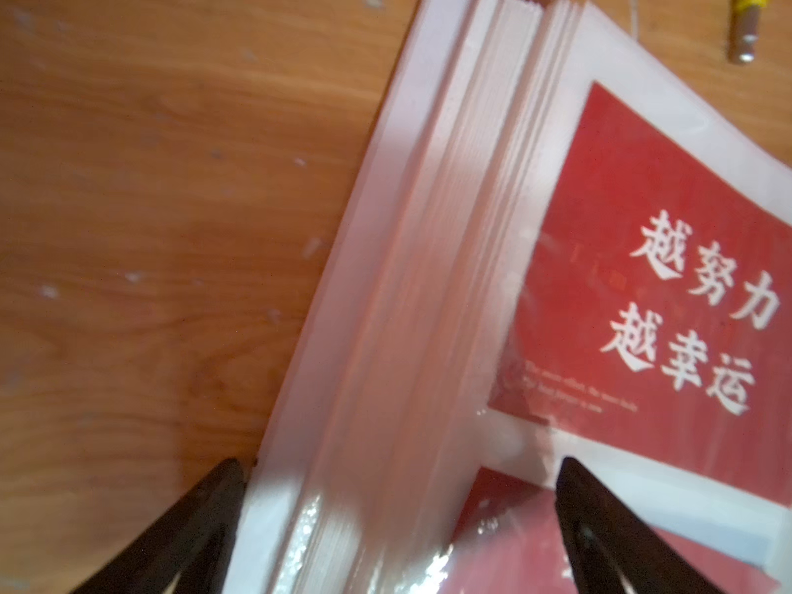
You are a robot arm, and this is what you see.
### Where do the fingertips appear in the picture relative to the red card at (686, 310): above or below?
below

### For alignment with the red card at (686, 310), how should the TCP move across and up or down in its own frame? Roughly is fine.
right: 10 centimeters, then up: 3 centimeters

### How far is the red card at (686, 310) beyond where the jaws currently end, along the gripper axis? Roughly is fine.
3 centimeters

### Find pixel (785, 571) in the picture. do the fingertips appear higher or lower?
higher

